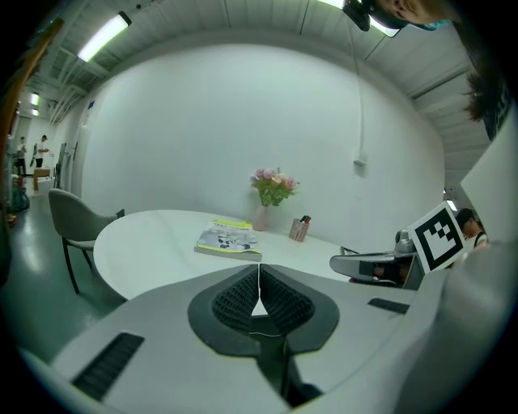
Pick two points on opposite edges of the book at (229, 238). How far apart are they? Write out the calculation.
Actual size ≈ 19.0 cm
Endpoints: (201, 234), (257, 242)
Size in the image = √((257 − 201)² + (242 − 234)²) = 57 px
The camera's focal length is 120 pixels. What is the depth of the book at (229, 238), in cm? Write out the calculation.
Distance from the camera = focal length × actual size ÷ size in the image = 120 × 19.0 ÷ 57 = 40.0 cm
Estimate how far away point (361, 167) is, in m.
0.691
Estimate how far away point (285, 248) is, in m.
0.474
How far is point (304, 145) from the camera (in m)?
0.681
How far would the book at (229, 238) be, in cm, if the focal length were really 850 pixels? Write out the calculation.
Distance from the camera = focal length × actual size ÷ size in the image = 850 × 19.0 ÷ 57 = 283.3 cm
